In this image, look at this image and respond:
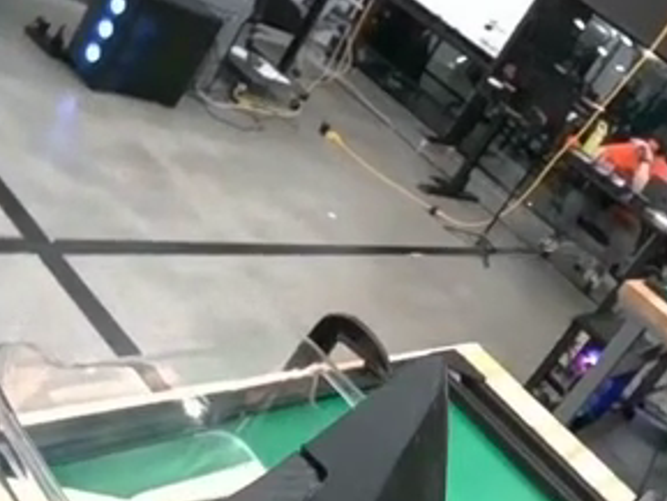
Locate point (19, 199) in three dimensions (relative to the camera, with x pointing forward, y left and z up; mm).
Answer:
(2422, 894, 147)

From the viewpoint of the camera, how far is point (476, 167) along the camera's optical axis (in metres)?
5.14

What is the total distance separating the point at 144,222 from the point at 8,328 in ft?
2.64

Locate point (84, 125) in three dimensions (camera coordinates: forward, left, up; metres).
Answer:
(3.049, 0.904, 0.464)

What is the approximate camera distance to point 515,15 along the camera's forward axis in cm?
509.8

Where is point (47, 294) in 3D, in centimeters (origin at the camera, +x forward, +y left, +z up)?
(209.8, 71.2, -11.4)

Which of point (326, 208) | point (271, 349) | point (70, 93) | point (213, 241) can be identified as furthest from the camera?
point (326, 208)

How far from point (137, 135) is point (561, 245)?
2.68m

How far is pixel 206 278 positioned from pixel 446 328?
1.07 m

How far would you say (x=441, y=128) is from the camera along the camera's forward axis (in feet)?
17.84

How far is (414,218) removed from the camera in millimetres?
4106

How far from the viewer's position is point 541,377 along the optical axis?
8.998 feet

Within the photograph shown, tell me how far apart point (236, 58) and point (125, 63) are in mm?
873

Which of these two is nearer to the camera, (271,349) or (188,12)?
(271,349)

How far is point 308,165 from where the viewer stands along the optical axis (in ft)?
12.95

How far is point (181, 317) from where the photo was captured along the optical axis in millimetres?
2308

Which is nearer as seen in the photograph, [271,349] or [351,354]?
[351,354]

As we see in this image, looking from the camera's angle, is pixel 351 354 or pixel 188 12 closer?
pixel 351 354

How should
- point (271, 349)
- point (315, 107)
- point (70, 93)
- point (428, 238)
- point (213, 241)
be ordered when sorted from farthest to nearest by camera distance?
point (315, 107)
point (428, 238)
point (70, 93)
point (213, 241)
point (271, 349)

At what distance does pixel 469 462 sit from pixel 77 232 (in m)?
1.88

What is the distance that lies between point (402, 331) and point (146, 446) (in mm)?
2371

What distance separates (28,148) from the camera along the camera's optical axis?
8.873ft

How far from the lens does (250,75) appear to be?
418.7 centimetres
